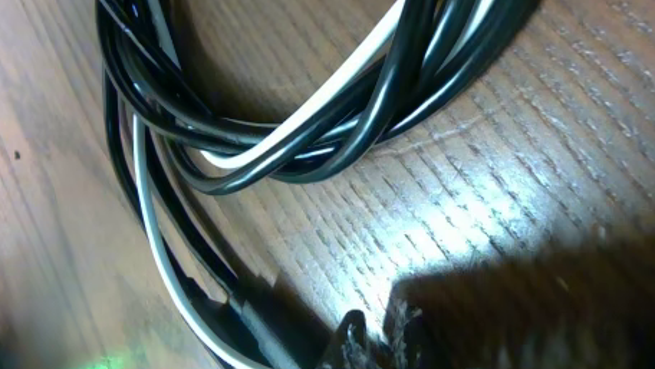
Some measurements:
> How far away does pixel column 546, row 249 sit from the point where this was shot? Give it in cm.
7.5 cm
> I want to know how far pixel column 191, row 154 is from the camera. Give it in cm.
13.2 cm
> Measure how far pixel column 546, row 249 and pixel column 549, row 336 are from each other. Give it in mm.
16 mm
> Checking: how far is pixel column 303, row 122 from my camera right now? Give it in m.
0.093 m
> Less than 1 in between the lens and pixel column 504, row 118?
no
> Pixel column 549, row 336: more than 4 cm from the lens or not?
yes
